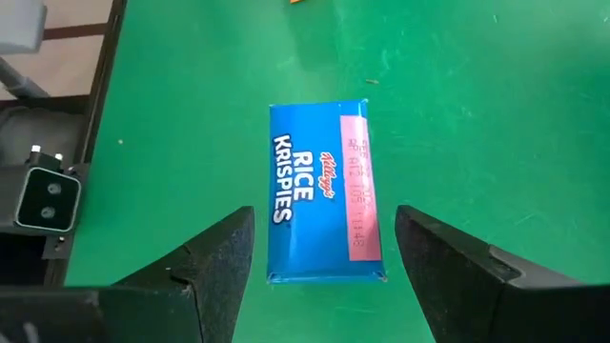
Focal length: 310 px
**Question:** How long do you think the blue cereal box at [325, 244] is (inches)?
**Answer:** Roughly 2.6 inches.

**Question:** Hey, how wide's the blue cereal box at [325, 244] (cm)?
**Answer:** It's about 3.8 centimetres across.

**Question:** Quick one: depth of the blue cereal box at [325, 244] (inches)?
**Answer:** About 4.2 inches from the camera.

